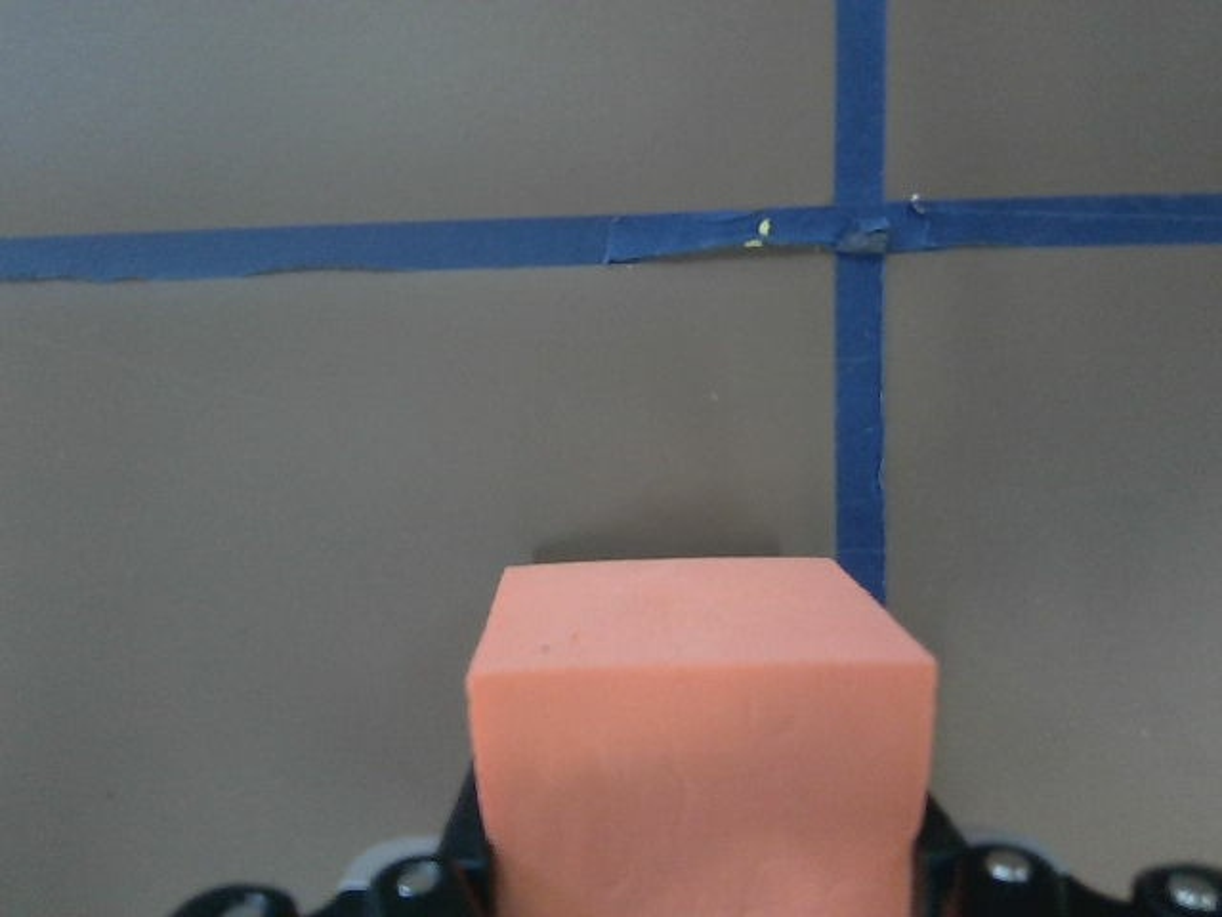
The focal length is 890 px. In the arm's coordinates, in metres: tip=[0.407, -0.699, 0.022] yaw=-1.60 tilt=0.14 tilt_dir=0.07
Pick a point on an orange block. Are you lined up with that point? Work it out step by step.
Orange block: at (701, 734)
Where the gripper would land: (680, 780)
Gap right in the image ≈ 0.002 m
Gap up in the image ≈ 0.018 m
Image right, in the arm's axes = (cos(yaw), sin(yaw)) = (cos(-1.60), sin(-1.60)) = (-0.029, -1.000)
Image up, in the arm's axes = (-sin(yaw), cos(yaw)) = (1.000, -0.029)
Move = gap right × image right + gap up × image up = 0.002 × (-0.029, -1.000) + 0.018 × (1.000, -0.029) = (0.018, -0.003) m
New position = tip + move = (0.407, -0.699) + (0.018, -0.003) = (0.425, -0.702) m
Length of the move = √(0.018² + (-0.003)²) = 0.018 m
Lined up (within 0.02 m)? 0.018 < 0.02, so yes
